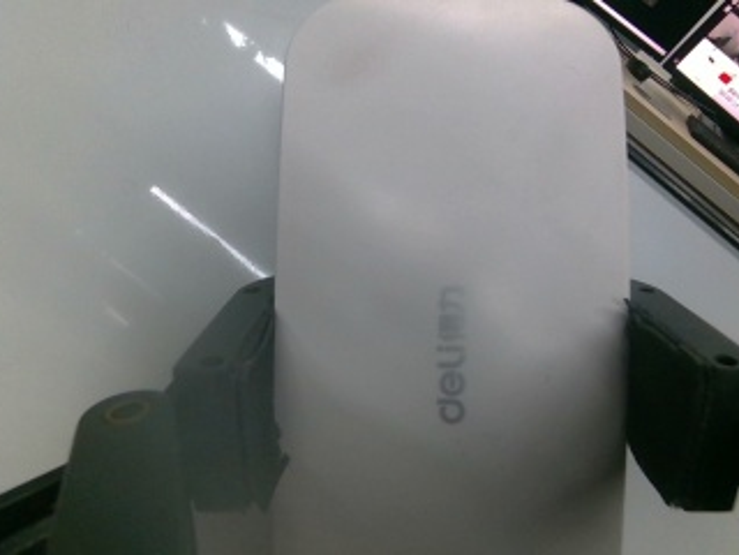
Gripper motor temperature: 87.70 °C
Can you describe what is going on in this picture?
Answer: A dark two-fingered gripper is holding a pale, rounded rectangular object with "deli" printed on it. Behind it is a glossy whitish surface with bright streaks of reflected light. Part of a desk with lit screens shows in the top right corner.
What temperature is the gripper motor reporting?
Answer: The gripper motor is reporting 87.70 °C.
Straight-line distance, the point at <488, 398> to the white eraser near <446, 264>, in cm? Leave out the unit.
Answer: 2.3
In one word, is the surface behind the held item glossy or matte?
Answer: Glossy
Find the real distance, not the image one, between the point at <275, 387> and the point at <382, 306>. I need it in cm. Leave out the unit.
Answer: 2.2
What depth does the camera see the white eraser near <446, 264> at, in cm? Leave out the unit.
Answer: 8.3
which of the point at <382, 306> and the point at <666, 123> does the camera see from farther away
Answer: point at <666, 123>
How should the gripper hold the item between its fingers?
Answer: Firmly by its two long sides
